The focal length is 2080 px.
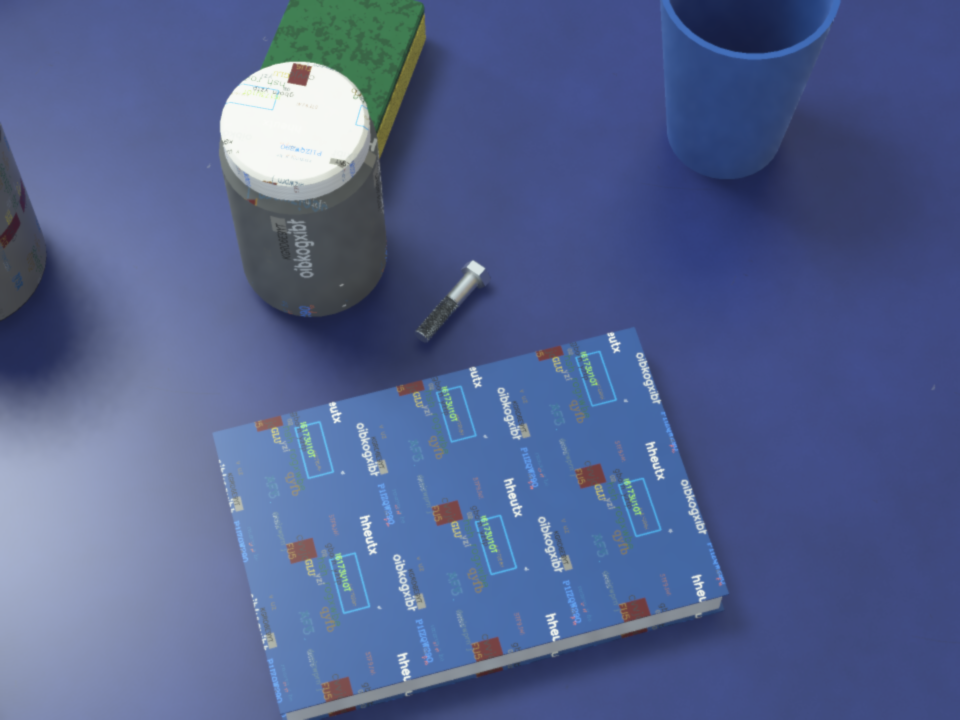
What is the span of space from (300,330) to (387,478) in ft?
0.315

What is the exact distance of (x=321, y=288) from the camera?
930 mm

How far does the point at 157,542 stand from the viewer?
0.909m

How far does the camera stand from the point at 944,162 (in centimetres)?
99.6

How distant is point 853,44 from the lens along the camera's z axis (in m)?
1.028

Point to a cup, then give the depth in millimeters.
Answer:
(737, 90), 911 millimeters

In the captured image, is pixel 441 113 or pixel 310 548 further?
pixel 441 113

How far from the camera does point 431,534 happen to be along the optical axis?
0.888m

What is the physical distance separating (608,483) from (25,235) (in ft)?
0.929

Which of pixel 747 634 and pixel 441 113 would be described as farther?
pixel 441 113

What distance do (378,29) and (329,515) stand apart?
9.84 inches

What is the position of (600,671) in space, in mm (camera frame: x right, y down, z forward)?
(51, 132, 881)

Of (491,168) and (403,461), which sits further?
(491,168)

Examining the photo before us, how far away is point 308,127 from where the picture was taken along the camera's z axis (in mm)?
868

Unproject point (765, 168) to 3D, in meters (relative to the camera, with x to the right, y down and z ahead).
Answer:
(0.137, -0.092, 0.995)

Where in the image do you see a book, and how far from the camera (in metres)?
(465, 525), 0.890 metres

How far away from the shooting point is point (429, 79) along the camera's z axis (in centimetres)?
102.0

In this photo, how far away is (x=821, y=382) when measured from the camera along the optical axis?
94.3cm

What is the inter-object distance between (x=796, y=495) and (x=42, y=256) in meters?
0.361
